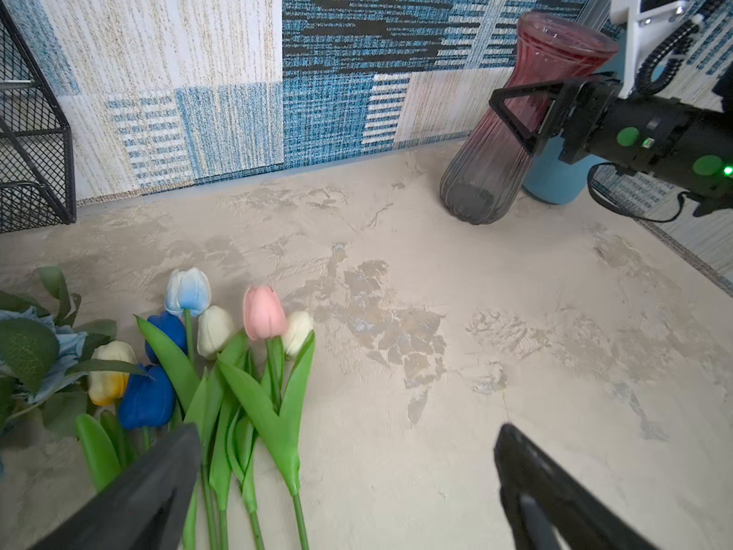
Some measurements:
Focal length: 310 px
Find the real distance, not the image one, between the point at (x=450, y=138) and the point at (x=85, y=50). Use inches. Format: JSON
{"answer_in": 22.4}

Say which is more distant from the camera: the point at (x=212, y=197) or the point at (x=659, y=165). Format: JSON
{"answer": "point at (x=212, y=197)"}

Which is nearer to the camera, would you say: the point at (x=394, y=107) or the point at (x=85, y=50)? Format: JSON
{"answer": "point at (x=85, y=50)"}

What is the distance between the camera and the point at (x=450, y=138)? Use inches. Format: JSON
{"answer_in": 24.9}

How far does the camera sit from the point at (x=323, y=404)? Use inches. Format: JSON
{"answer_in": 10.9}

